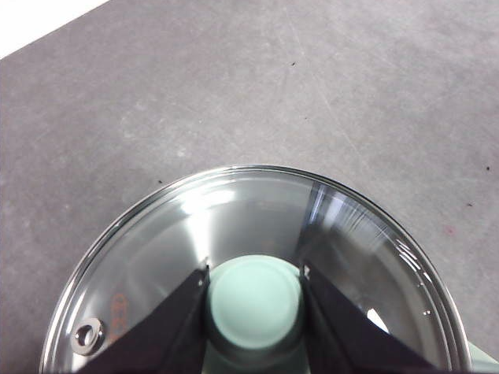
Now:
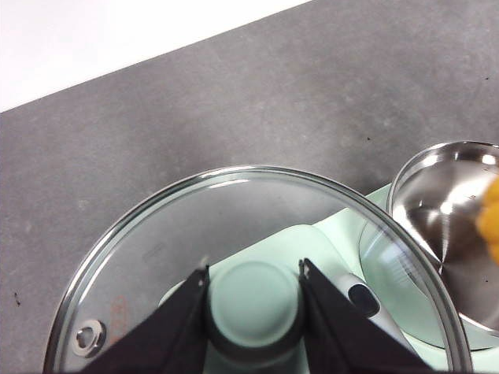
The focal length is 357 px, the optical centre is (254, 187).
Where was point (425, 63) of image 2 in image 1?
[219, 64]
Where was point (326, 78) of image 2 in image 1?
[94, 114]
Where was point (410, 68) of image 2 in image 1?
[202, 74]
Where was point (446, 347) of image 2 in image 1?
moved
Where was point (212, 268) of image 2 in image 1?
moved
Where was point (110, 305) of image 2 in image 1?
moved
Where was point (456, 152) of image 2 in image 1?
moved
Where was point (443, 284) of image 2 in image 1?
moved
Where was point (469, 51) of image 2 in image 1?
[268, 37]
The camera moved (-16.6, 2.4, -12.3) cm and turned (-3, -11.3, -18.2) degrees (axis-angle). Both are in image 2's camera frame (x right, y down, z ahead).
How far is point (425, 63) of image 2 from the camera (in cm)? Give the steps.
In image 1: (219, 64)
Lens distortion: small
Corrected for the turn = (219, 64) rotated by (3, 11.3, 18.2) degrees = (333, 48)
Disparity in x = 333 - 425 = -92 px
Pixels from centre = 333 - 254 = 79 px
Depth = (focal length * move right - pixels from centre * move ahead) / disparity = (357 * (-16.6) - 79 * (-12.3)) / (-92) = (-5926.2 - (-971.7)) / (-92) = -4954.5 / (-92) = 53.9 cm
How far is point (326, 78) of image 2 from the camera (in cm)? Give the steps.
In image 1: (94, 114)
Lens distortion: small
Corrected for the turn = (94, 114) rotated by (3, 11.3, 18.2) degrees = (201, 66)
Disparity in x = 201 - 326 = -125 px
Pixels from centre = 201 - 254 = -53 px
Depth = (focal length * move right - pixels from centre * move ahead) / disparity = (357 * (-16.6) - (-53) * (-12.3)) / (-125) = (-5926.2 - 651.9) / (-125) = -6578.1 / (-125) = 52.6 cm
